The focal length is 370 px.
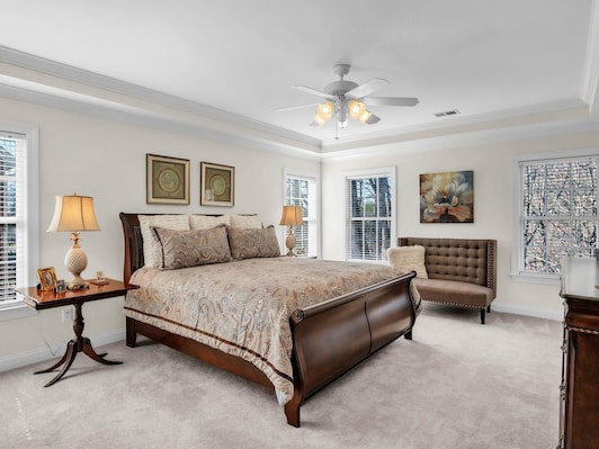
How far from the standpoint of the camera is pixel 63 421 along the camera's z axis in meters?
2.31

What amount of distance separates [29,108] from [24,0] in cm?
133

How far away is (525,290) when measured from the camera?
16.1 feet

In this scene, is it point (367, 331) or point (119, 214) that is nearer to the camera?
point (367, 331)

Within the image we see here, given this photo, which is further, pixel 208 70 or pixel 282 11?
pixel 208 70

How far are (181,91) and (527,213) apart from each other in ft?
14.7

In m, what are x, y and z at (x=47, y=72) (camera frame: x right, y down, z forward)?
(-2.12, -1.28, 3.05)

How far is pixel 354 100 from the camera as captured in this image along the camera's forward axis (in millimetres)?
3115

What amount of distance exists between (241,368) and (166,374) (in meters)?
0.82

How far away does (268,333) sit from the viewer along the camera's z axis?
7.78 feet

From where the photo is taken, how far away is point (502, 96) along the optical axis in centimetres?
403

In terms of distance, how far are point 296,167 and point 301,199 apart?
0.59 metres

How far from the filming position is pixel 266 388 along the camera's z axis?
2.68 metres

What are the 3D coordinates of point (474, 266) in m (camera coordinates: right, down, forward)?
(2.33, 0.55, 5.06)

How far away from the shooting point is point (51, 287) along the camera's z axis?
9.53ft

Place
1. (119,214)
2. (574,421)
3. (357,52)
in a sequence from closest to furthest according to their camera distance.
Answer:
(574,421) → (357,52) → (119,214)

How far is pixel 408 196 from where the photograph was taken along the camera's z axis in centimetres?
583

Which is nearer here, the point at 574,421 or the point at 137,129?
the point at 574,421

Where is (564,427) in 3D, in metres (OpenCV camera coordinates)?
(1.09, 0.83, 1.58)

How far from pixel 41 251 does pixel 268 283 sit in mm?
2187

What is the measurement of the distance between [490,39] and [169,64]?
8.35ft

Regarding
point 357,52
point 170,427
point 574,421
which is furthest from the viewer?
point 357,52

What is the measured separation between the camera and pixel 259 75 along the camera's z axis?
3.42 m
